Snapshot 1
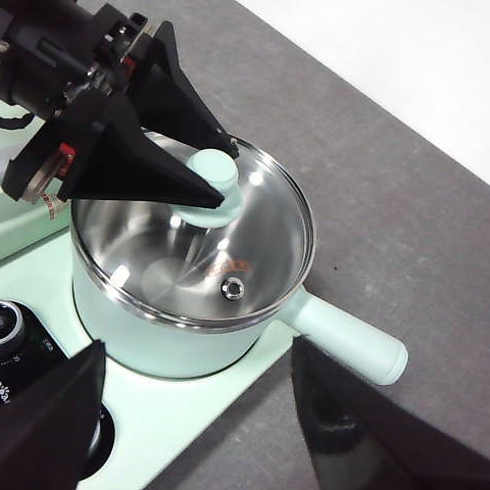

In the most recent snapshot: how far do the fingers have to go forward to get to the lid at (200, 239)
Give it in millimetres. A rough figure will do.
191 mm
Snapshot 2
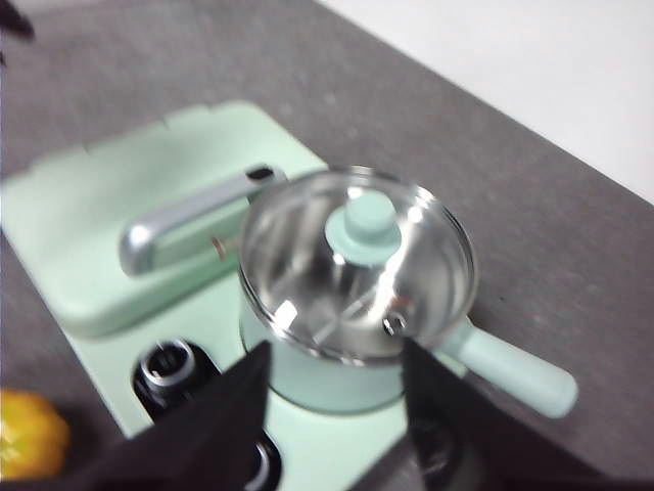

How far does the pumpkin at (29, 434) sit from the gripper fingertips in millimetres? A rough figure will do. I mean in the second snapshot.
275 mm
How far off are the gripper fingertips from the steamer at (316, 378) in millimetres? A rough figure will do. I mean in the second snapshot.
170 mm
